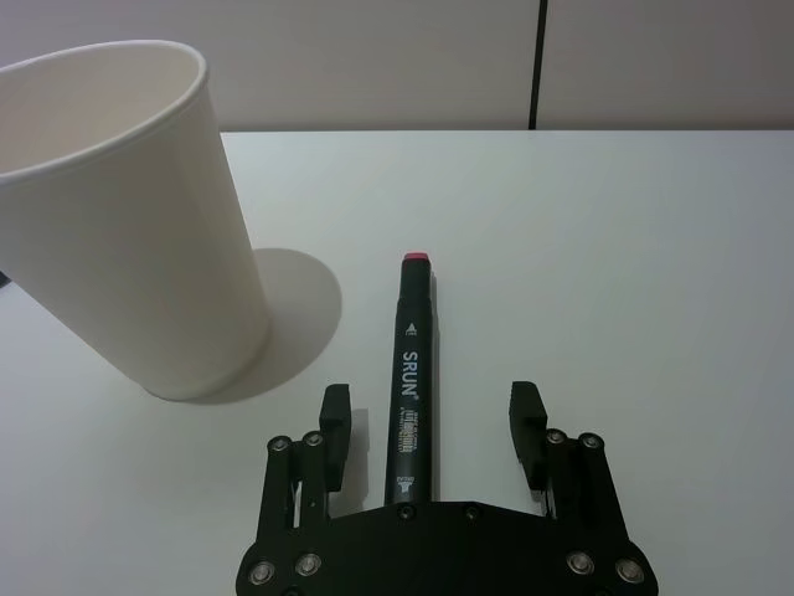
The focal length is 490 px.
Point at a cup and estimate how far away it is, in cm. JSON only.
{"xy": [125, 236], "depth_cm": 13.0}
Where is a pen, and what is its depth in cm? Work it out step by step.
Location: (410, 456)
Opposite edges: (393, 378), (432, 379)
Apparent span = √((432 - 393)² + (379 - 378)²) = 39 px
Actual span ≈ 1.4 cm
Depth = focal length × actual span / apparent span = 490 × 1.4 / 39 = 17.6 cm
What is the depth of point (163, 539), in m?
0.159
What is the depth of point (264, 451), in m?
0.178
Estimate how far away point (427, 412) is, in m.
0.166
